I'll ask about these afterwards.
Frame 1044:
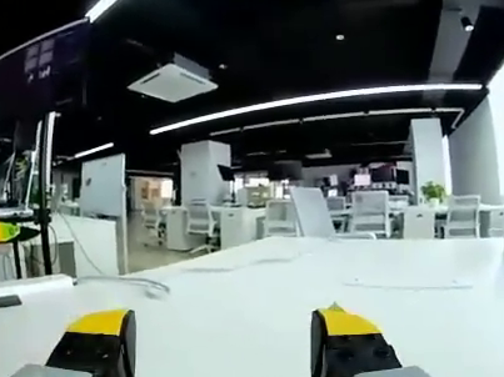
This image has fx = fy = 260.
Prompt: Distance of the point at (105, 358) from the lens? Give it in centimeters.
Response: 6.1 cm

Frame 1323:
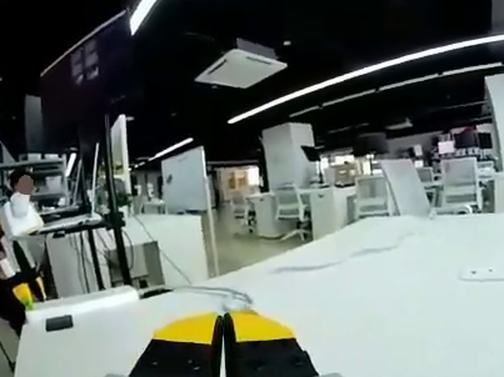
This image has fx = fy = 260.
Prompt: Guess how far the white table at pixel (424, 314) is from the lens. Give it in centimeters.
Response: 26.2 cm

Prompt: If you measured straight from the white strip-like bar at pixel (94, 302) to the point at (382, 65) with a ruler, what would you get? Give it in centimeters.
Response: 431.7 cm

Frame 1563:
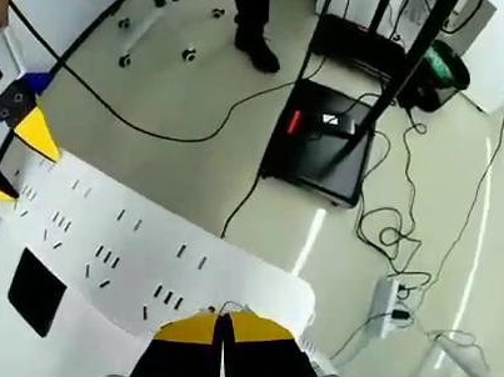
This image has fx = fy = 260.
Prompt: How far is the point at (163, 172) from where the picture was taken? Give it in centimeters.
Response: 94.4 cm

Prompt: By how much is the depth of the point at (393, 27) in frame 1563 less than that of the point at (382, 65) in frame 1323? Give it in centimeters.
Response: 233.8 cm

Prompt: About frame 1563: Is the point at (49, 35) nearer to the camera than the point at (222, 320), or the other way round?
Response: the point at (222, 320)

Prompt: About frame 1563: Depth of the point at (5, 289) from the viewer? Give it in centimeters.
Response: 12.6 cm

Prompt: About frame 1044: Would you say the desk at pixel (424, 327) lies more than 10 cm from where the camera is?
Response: yes

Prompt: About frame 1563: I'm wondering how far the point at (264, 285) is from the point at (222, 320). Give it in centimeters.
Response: 3.2 cm

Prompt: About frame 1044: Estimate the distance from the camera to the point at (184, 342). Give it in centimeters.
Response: 28.2 cm

